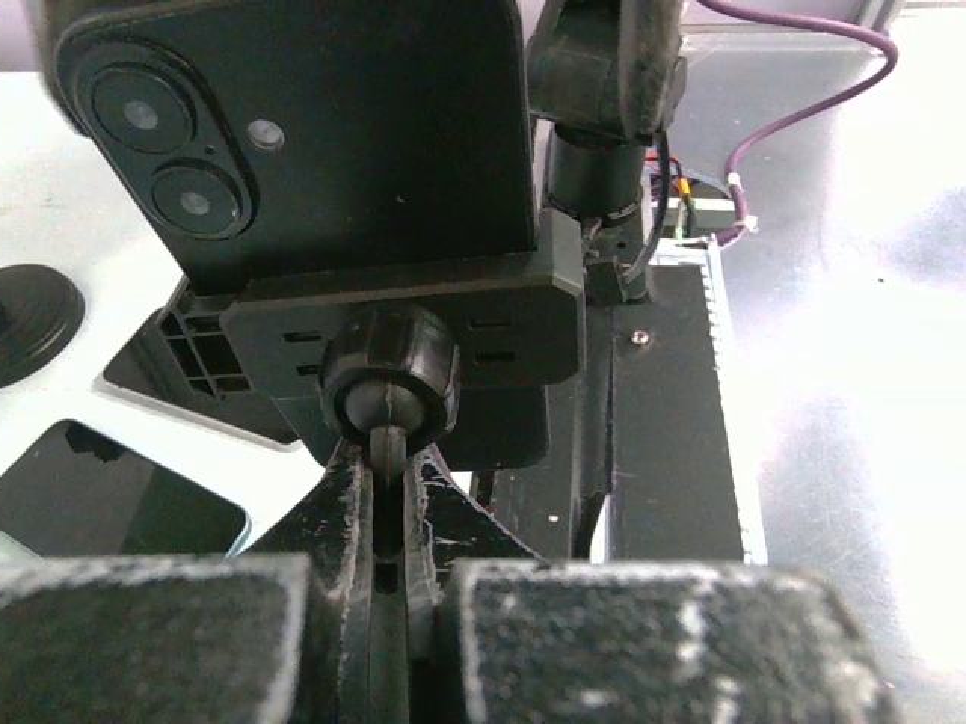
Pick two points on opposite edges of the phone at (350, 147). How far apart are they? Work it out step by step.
Actual size ≈ 6.7 cm
Opposite edges: (100, 147), (530, 147)
Size in the image = 530 - 100 = 430 px
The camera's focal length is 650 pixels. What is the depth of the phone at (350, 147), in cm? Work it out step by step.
Depth = focal length · actual size / size in the image = 650 · 6.7 / 430 = 10.1 cm
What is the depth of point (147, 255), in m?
0.494
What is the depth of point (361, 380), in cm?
10.9
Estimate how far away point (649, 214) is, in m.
0.465
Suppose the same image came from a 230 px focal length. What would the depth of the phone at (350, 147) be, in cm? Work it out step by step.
Depth = focal length · actual size / size in the image = 230 · 6.7 / 430 = 3.6 cm
